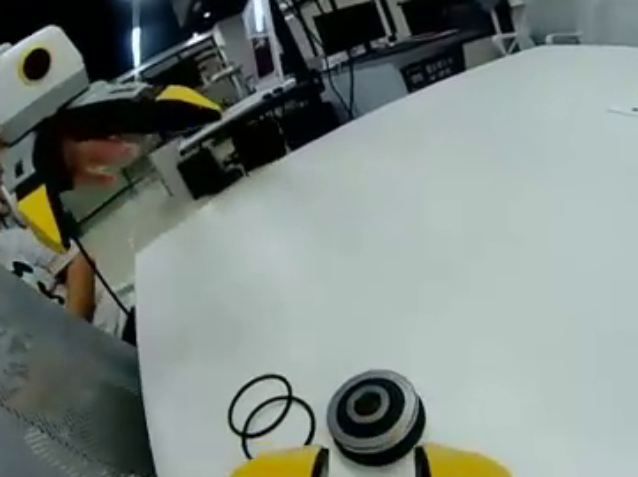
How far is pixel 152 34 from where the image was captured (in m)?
4.139

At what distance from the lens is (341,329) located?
22.7 cm

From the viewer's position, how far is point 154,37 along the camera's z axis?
166.62 inches

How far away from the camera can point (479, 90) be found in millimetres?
581

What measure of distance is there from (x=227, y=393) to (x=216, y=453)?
4.5 centimetres

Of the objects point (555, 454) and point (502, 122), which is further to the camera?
point (502, 122)

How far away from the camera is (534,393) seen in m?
0.135

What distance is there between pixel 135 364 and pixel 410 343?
26.8cm

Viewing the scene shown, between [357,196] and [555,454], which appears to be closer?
[555,454]

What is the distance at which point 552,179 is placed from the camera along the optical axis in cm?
26.8

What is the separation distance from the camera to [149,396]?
248mm

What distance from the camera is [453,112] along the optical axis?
1.716ft

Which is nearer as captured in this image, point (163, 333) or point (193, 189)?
point (163, 333)

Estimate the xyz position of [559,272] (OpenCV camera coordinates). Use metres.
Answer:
(0.139, 0.018, 0.186)

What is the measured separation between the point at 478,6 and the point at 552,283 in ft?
8.195

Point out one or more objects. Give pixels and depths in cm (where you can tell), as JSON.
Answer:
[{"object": "wheel", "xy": [377, 414], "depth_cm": 14.2}, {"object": "rings", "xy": [271, 410]}]

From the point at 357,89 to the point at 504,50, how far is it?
1009 mm

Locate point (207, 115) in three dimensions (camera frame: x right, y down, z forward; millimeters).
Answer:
(-69, -76, 216)
